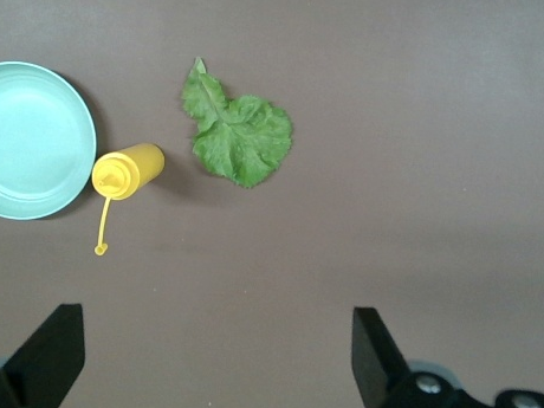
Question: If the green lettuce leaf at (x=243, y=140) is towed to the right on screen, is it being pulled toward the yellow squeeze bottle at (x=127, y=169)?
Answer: no

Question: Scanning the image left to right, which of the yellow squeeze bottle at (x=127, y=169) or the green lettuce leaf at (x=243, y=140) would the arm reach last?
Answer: the green lettuce leaf

